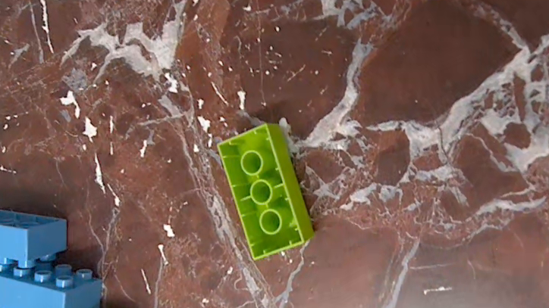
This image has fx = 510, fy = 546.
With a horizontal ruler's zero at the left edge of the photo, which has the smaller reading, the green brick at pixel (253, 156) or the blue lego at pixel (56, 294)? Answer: the blue lego
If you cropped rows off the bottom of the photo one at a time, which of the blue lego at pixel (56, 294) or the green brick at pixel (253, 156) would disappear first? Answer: the blue lego
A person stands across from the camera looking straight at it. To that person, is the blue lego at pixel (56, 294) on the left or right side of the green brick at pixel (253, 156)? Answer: right
